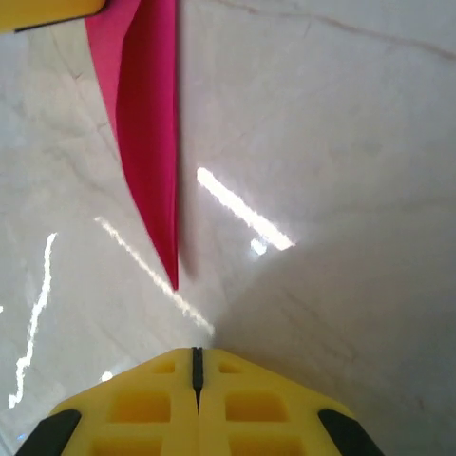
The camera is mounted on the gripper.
Input: Could you work out how far sideways the hand needs to shift to line up with the paper at (x=133, y=33), in mm? Reply in plain English.
Output: My estimate is 14 mm to the left.
Input: How far is the paper at (x=133, y=33) in front of your fingers, counting only the direction they point, in mm? Reply in plain English.
Output: 22 mm or so.
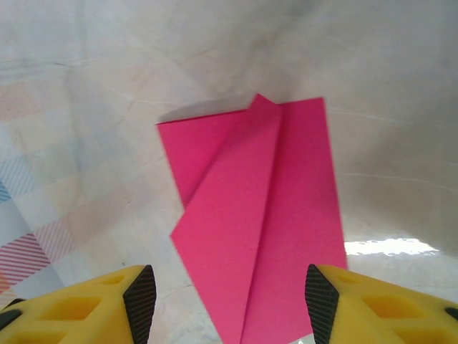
Input: Could you work out how far sideways the hand needs to shift to line up with the paper at (x=252, y=170), in mm? Reply in plain English.
Output: My estimate is 10 mm to the right.
Input: How far is the paper at (x=252, y=170) in front of your fingers, counting only the direction they point, in mm? Reply in plain English.
Output: 42 mm or so.
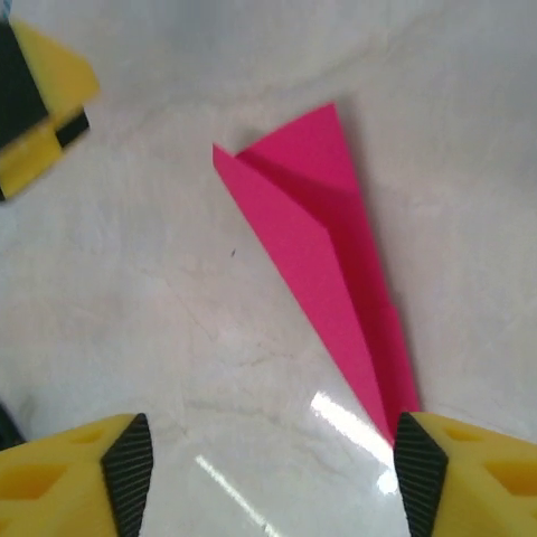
Input: Could you work out how far sideways the hand needs to shift to line up with the paper at (x=292, y=185), in mm? Reply in plain English.
Output: My estimate is 11 mm to the right.
Input: How far is the paper at (x=292, y=185) in front of your fingers, counting only the direction they point, in mm? Reply in plain English.
Output: 151 mm or so.
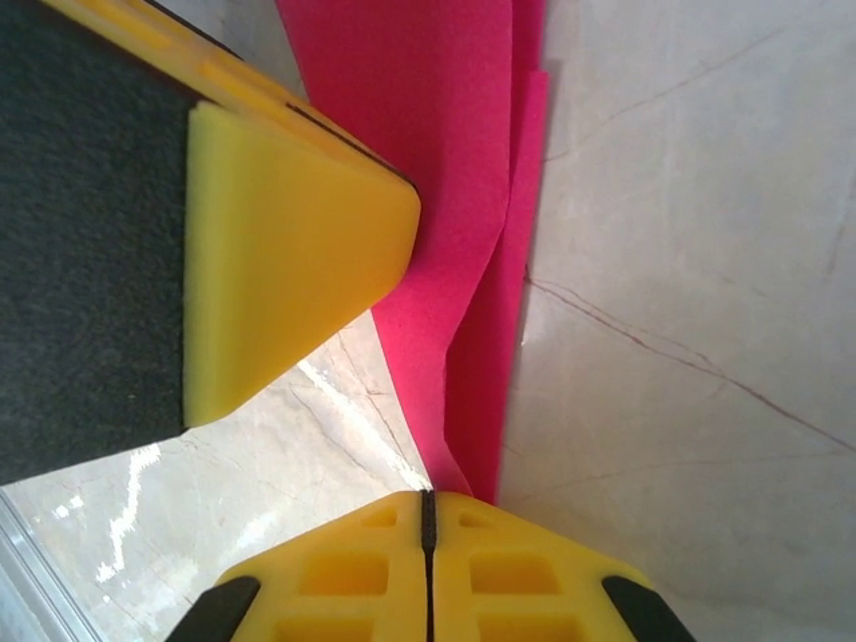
Input: How far is the paper at (x=435, y=83) in front of your fingers, counting only the direction they point, in mm? Reply in plain English.
Output: 12 mm or so.
